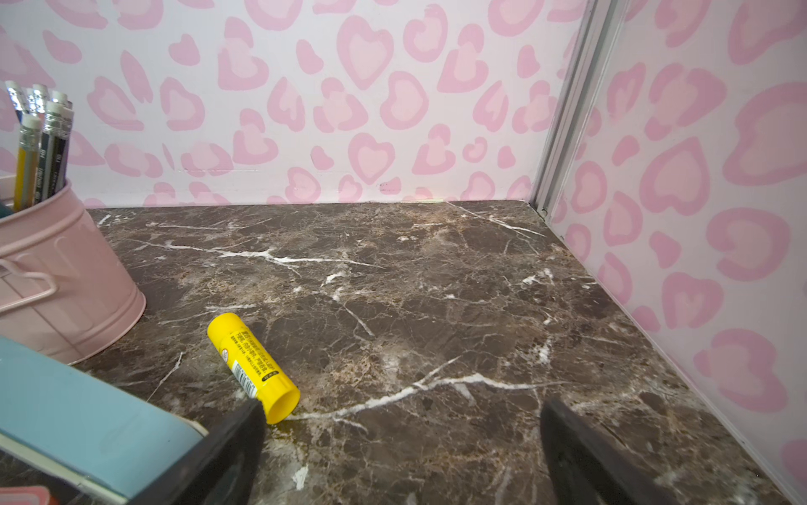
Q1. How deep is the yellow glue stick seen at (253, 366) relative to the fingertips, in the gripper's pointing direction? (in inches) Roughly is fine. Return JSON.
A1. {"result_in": 3}

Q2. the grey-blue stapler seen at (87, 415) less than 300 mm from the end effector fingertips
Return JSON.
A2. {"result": true}

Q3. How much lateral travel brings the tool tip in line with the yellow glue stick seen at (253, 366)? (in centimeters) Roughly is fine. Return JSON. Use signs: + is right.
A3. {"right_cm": -11}

